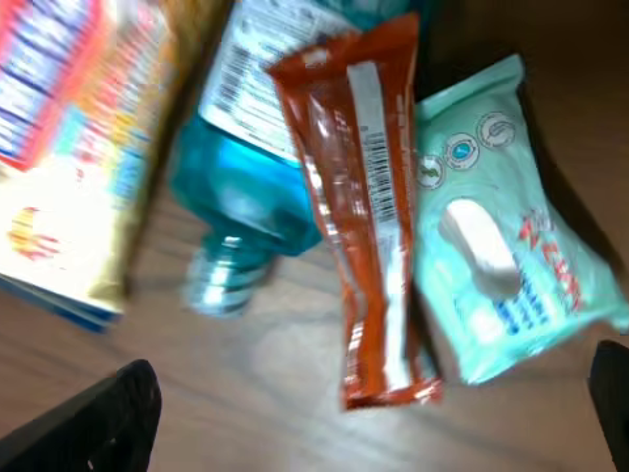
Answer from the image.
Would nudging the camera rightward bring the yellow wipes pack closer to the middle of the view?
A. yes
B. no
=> B
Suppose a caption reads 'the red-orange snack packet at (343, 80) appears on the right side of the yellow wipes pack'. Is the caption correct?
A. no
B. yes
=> B
